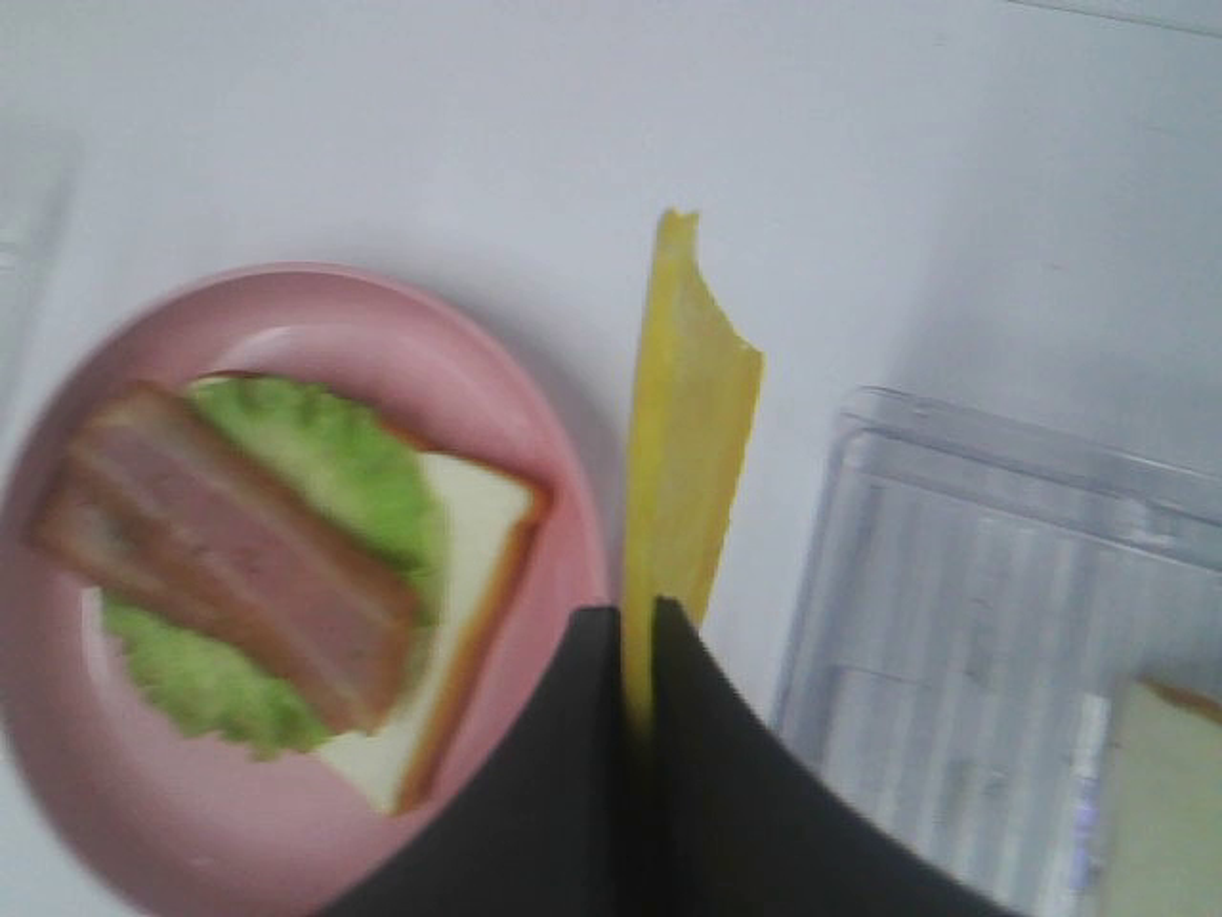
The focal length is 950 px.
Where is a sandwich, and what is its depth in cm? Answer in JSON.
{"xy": [302, 568], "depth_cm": 28.6}
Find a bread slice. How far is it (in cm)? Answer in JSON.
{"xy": [493, 511], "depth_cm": 28.6}
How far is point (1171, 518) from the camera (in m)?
0.277
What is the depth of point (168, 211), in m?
0.347
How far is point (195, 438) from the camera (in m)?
0.300
